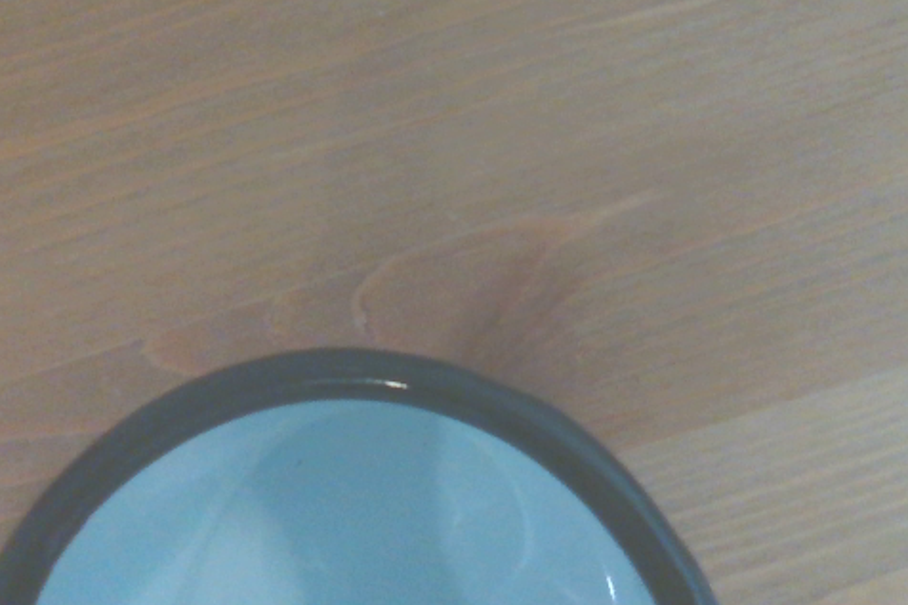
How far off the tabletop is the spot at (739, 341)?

0.0 centimetres

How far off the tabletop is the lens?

21.3 centimetres

